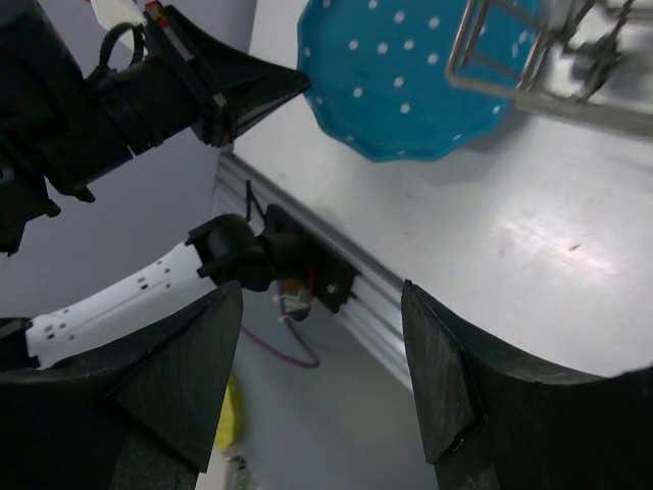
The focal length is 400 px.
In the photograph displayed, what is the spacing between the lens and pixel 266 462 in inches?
27.65

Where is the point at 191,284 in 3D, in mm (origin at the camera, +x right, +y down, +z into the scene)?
(-159, 46, 442)

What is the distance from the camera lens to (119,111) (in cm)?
27.7

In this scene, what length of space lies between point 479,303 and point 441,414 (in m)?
0.294

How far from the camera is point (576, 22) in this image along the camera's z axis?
0.222 m

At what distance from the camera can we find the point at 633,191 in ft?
0.893

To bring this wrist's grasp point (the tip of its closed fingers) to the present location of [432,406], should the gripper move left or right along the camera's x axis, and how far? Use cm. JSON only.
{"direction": "right", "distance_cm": 3.1}

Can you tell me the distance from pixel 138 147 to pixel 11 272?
0.507 m

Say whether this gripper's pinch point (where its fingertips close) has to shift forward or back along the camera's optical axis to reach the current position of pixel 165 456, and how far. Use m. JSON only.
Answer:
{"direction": "back", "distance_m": 0.062}

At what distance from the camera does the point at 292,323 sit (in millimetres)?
605

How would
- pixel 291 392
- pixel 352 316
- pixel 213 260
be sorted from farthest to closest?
1. pixel 291 392
2. pixel 352 316
3. pixel 213 260

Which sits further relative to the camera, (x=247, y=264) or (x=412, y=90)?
(x=247, y=264)

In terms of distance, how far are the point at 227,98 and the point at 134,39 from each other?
0.249 ft

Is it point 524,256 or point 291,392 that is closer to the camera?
point 524,256

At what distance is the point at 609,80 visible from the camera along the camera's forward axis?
0.903 ft

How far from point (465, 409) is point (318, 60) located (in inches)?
13.48

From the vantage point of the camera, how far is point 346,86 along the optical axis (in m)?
0.358

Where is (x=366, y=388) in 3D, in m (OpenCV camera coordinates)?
(0.039, 0.178, 0.491)

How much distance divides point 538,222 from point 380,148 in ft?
0.473

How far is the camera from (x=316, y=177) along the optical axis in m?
0.531

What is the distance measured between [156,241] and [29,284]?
206mm

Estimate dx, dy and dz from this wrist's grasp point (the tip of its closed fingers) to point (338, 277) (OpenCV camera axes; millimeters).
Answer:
(10, 24, 350)

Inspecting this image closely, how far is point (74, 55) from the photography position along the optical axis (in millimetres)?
547

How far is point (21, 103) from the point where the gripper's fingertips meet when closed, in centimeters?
22.2

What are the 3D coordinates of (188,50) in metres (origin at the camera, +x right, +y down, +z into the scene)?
(-0.108, -0.141, 0.292)

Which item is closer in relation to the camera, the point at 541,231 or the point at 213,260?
the point at 541,231

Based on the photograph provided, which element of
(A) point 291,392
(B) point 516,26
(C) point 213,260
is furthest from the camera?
(A) point 291,392
